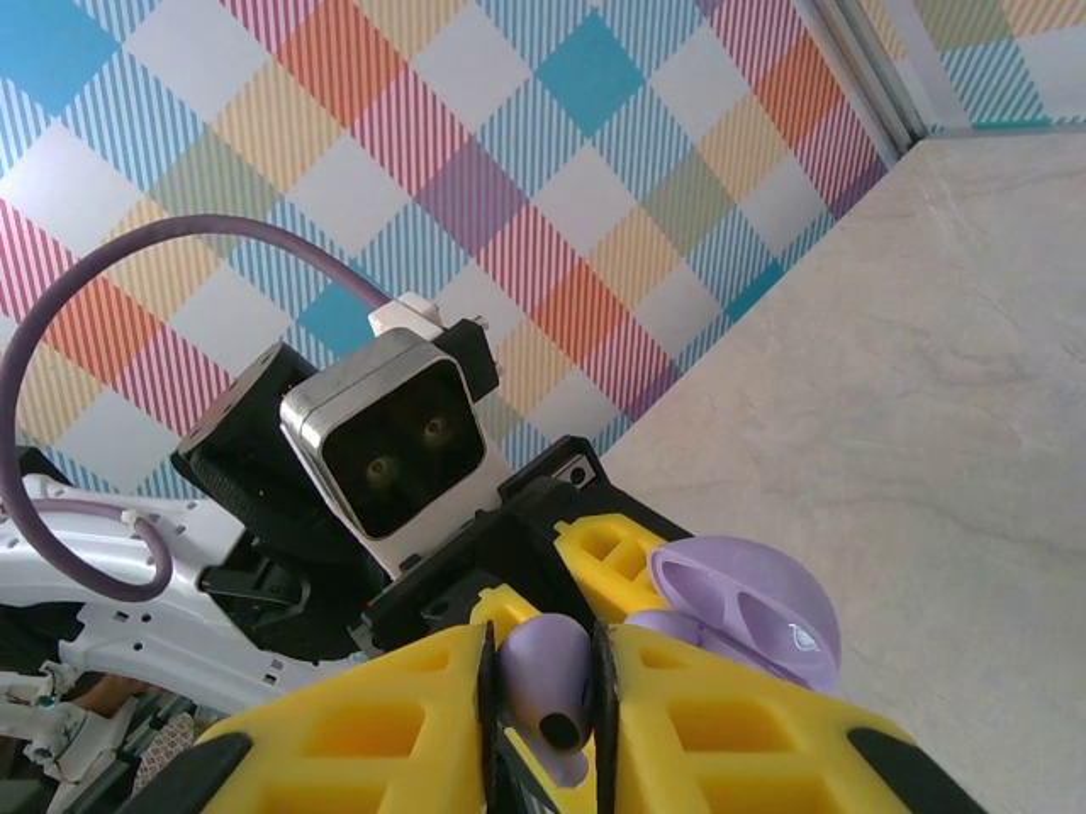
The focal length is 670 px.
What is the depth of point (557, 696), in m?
0.079
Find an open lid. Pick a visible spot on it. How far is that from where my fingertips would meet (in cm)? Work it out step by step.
Where the fingertips would meet: pixel (545, 660), depth ~ 9.3 cm
Open lid: pixel (747, 602), depth ~ 13.1 cm
Ahead = object depth - fingertip depth = 13.1 - 9.3 = 3.8 cm
Right of the fingertips ~ 4.0 cm
Down from the fingertips ~ 0.3 cm
Total distance = sqrt(ahead**2 + right**2 + down**2) = sqrt(3.8**2 + 4.0**2 + 0.3**2) = 5.5 cm
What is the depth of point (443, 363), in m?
0.163
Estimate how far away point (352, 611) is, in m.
0.295
